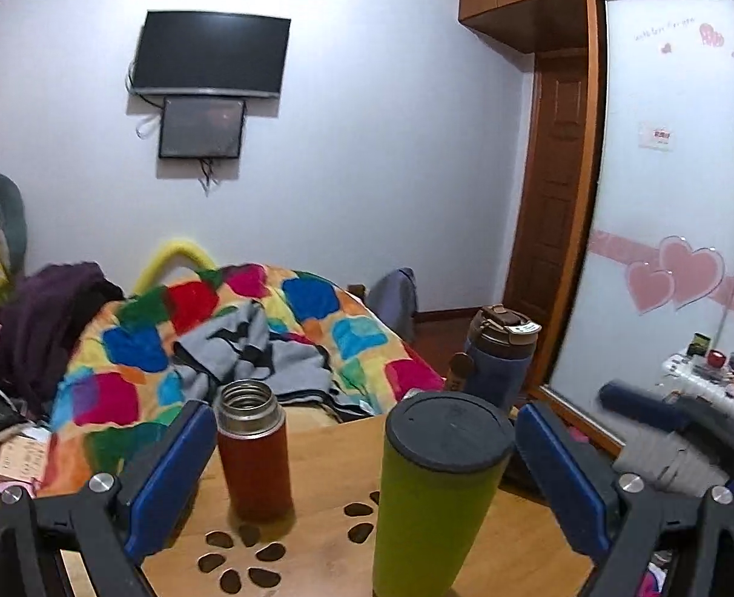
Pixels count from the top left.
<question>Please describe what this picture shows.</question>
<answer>The picture shows a bedroom viewed from a gripper, with drinks containers on a wooden table in front of a bed with a colourful cover and dark screens mounted on the wall.</answer>
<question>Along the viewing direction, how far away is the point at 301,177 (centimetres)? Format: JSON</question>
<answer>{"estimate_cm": 186.4}</answer>
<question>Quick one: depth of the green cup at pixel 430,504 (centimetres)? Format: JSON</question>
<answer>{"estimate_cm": 15.5}</answer>
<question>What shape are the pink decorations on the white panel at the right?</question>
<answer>Heart-shaped</answer>
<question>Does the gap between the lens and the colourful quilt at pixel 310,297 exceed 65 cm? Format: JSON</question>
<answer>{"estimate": true}</answer>
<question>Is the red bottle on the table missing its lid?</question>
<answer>Yes, it is open.</answer>
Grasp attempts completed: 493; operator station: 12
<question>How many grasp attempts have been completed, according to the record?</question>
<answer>493 grasp attempts</answer>
